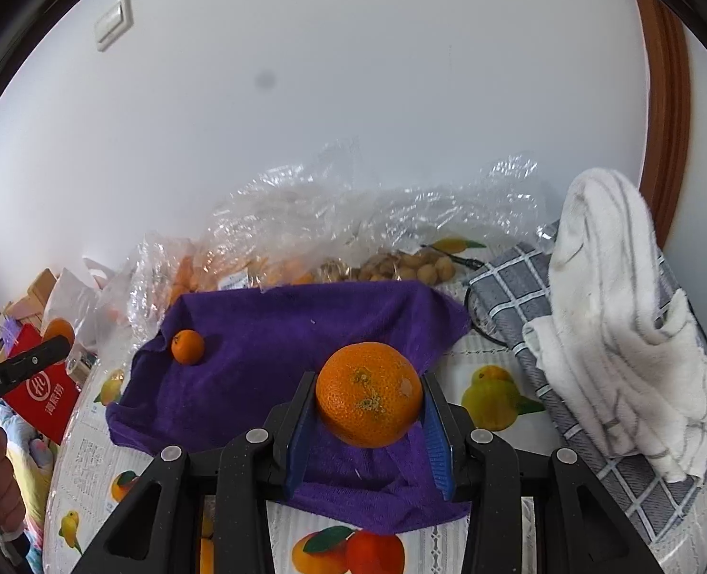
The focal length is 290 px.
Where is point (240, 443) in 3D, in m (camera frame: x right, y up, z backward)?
(-0.032, -0.043, -0.069)

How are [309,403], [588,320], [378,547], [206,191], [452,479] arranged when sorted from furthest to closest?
[206,191] > [588,320] > [378,547] > [309,403] > [452,479]

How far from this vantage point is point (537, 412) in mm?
191

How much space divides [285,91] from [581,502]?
414mm

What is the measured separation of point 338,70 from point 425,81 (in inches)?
3.95

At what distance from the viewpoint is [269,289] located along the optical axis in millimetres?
327

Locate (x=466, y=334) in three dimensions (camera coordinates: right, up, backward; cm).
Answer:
(11.1, -4.5, -26.9)

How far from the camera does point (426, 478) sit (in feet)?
0.476

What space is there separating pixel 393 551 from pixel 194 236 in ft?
1.641

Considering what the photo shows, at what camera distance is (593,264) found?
17.3 cm

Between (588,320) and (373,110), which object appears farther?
(373,110)

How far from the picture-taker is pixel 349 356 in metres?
0.108

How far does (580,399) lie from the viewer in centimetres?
15.3

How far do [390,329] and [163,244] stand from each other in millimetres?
362

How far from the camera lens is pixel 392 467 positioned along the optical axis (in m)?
0.183

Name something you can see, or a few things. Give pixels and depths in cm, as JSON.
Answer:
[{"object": "white striped towel", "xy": [615, 316], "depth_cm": 14.4}, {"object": "tabletop", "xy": [501, 358], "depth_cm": 24.0}, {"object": "purple towel", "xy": [278, 333], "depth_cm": 31.5}, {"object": "grey checked cloth", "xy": [510, 287], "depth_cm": 24.8}]

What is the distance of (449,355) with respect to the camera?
25.5 centimetres

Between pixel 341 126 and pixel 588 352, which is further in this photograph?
pixel 341 126
